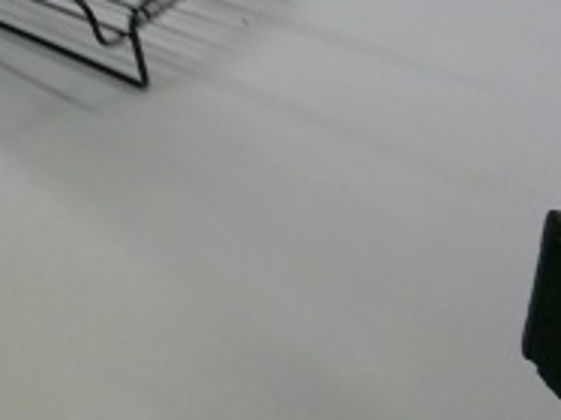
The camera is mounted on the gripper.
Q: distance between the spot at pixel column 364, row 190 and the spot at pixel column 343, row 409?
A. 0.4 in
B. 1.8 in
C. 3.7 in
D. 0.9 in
C.

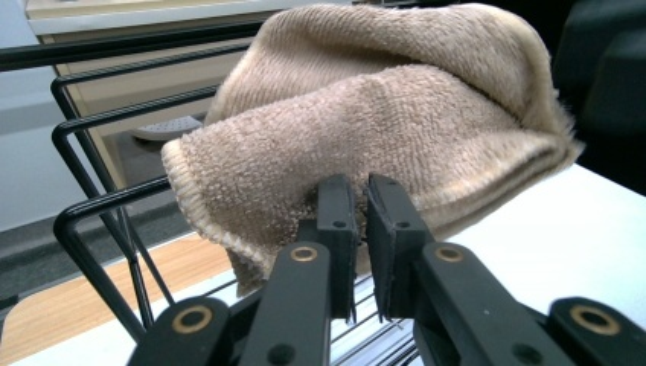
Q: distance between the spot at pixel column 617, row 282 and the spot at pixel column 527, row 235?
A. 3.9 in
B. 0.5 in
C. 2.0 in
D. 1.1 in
A.

